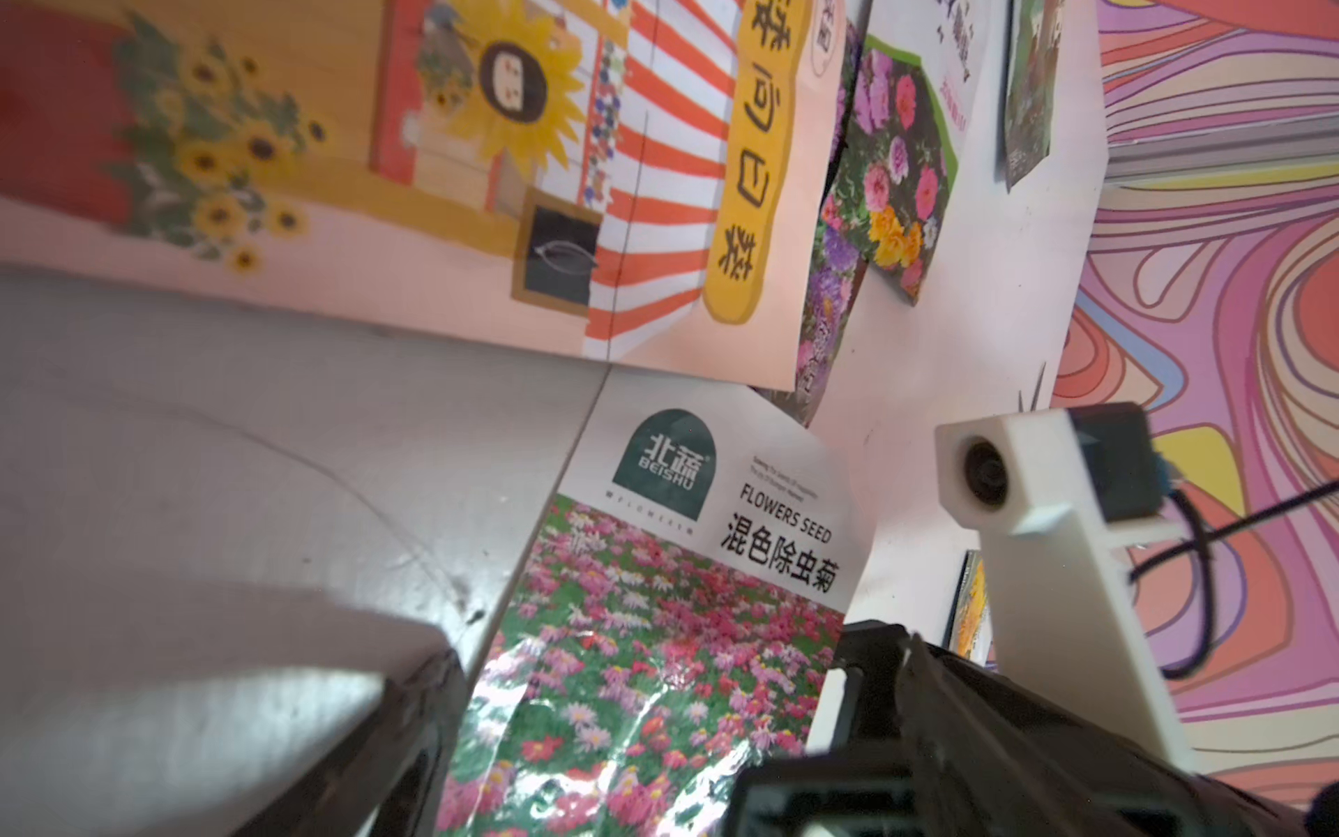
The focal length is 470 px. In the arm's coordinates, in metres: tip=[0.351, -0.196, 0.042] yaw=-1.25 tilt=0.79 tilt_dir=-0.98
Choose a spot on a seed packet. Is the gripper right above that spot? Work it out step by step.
Seed packet: at (657, 664)
Going straight down, the gripper lands at: (588, 605)
Offset right in the picture ~ 0.018 m
Offset up in the picture ~ -0.024 m
Picture right, in the arm's axes = (cos(yaw), sin(yaw)) = (cos(-1.25), sin(-1.25)) = (0.315, -0.949)
Picture up, in the arm's axes = (-sin(yaw), cos(yaw)) = (0.949, 0.315)
Move = offset right * picture right + offset up * picture up = 0.018 * (0.315, -0.949) + (-0.024) * (0.949, 0.315) = (-0.017, -0.025) m
New position = tip + move = (0.351, -0.196) + (-0.017, -0.025) = (0.334, -0.221) m
Length of the move = sqrt((-0.017)**2 + (-0.025)**2) = 0.030 m
Lined up (within 0.02 m)? 0.030 >= 0.02, so no
